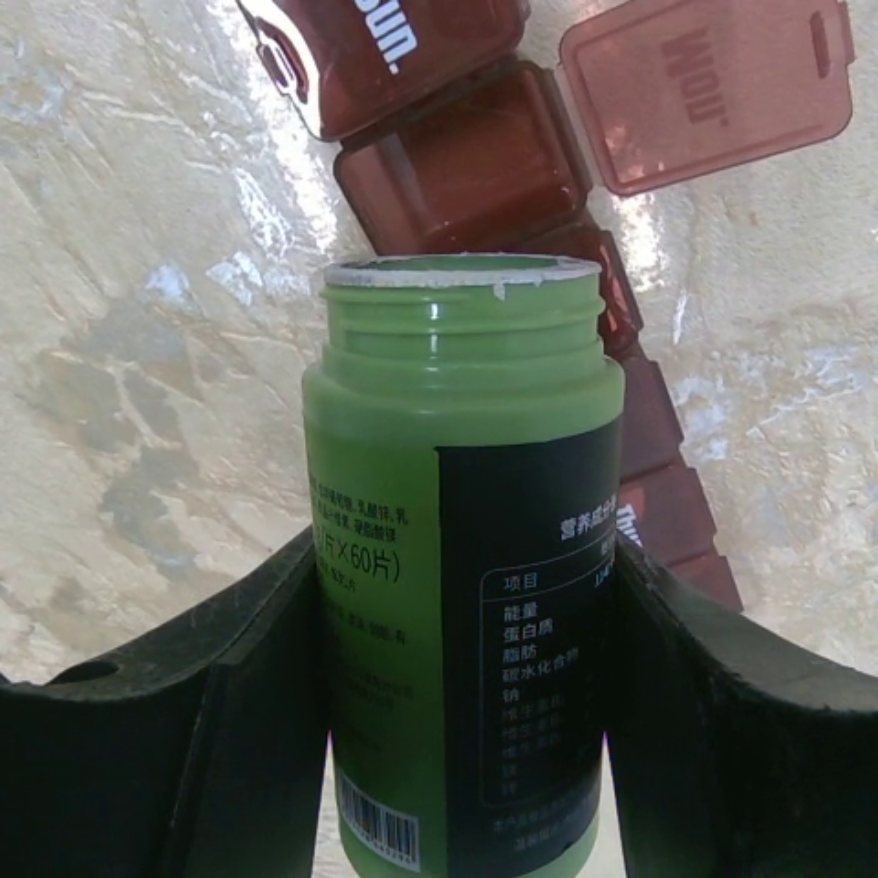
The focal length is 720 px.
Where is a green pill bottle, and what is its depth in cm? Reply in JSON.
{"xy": [463, 397], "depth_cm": 9.0}
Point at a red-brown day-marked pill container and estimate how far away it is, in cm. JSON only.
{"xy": [666, 92], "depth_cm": 10.8}
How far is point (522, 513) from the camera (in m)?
0.09
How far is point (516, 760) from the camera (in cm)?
10.5
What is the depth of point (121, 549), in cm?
19.8
